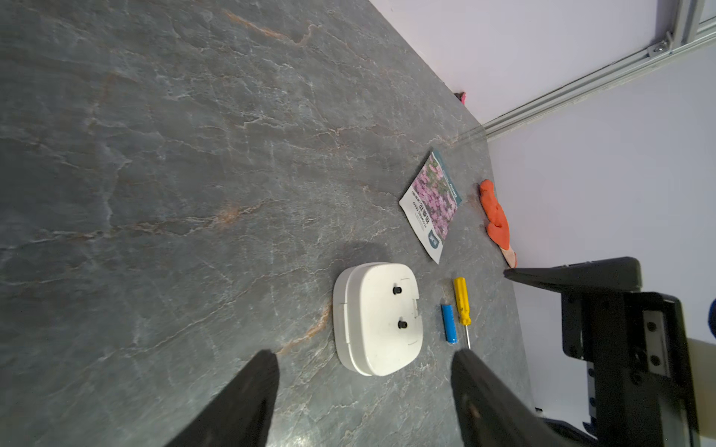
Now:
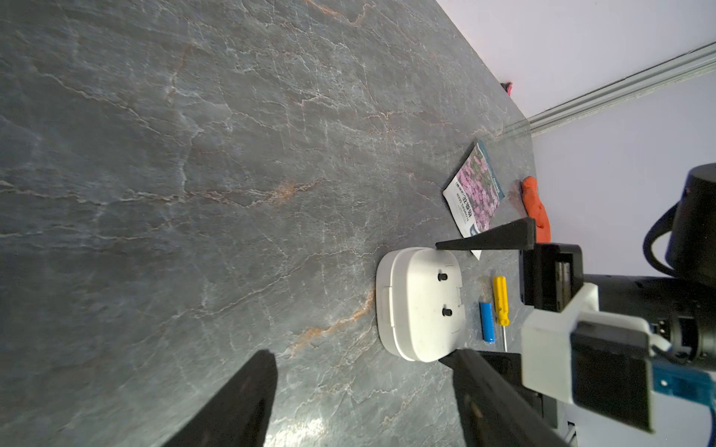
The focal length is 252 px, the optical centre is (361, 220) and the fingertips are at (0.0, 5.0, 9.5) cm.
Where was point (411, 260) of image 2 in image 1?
[364, 277]
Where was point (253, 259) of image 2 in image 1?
[192, 289]
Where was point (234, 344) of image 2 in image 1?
[172, 379]
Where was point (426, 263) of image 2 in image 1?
[380, 278]
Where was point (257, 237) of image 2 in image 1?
[196, 265]
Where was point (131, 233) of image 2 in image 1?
[45, 276]
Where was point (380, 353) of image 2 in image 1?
[337, 368]
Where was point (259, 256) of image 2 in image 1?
[200, 284]
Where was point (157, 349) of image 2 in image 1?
[80, 396]
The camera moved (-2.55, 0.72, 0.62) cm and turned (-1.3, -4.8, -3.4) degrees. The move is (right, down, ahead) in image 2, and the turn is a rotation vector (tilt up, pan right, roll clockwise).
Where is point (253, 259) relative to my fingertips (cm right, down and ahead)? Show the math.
Match in image 1: (192, 289)
Lens distortion: small
Corrected for the turn = (192, 289) rotated by (1.3, 4.8, 3.4) degrees = (218, 271)
Disparity in x = 218 - 253 = -35 px
Pixels from centre = 218 - 361 = -143 px
Depth = (focal length * move right - pixels from centre * move ahead) / disparity = (252 * (-2.55) - (-143) * 0.62) / (-35) = (-642.6 - (-88.66)) / (-35) = -553.94 / (-35) = 15.8 cm
Right of the camera = (x - centre x) * depth / focal length = (253 - 361) * 15.8 / 252 = -6.8 cm
Down from the camera = (y - centre y) * depth / focal length = (259 - 220) * 15.8 / 252 = 2.4 cm
From the fingertips = (right, down, depth) - fingertips = (-6.8, 2.4, 15.8) - (0.0, 5.0, 9.5) = (-6.8, -2.6, 6.3) cm
If I closed now, would that point be between the fingertips? no
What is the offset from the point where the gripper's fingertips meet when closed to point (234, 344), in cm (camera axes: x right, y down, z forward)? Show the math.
Match in image 1: (172, 379)
Lens distortion: small
Corrected for the turn = (172, 379) rotated by (1.3, 4.8, 3.4) degrees = (197, 352)
Disparity in x = 197 - 234 = -37 px
Pixels from centre = 197 - 361 = -164 px
Depth = (focal length * move right - pixels from centre * move ahead) / disparity = (252 * (-2.55) - (-164) * 0.62) / (-37) = (-642.6 - (-101.68)) / (-37) = -540.92 / (-37) = 14.6 cm
Right of the camera ≈ -7.4 cm
Down from the camera ≈ 6.8 cm
From the fingertips = (right, down, depth) - fingertips = (-7.4, 6.8, 14.6) - (0.0, 5.0, 9.5) = (-7.4, 1.8, 5.1) cm
If I closed now, would that point be between the fingertips? no
